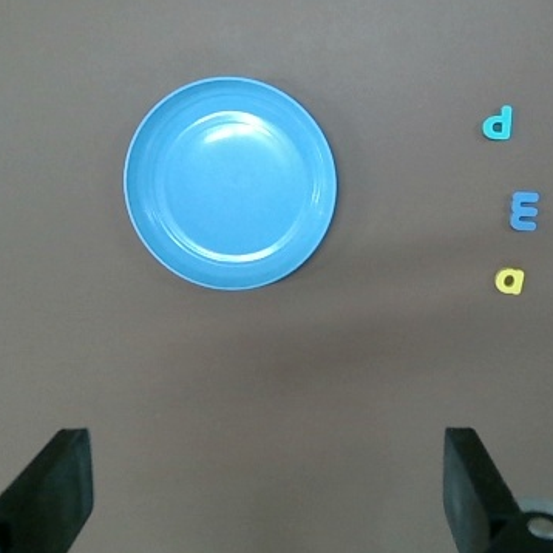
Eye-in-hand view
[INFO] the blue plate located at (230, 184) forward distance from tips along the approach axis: 41 cm
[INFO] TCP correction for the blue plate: 6 cm to the left; 6 cm up
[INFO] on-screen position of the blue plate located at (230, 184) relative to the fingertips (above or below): above
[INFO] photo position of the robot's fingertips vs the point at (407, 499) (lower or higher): higher
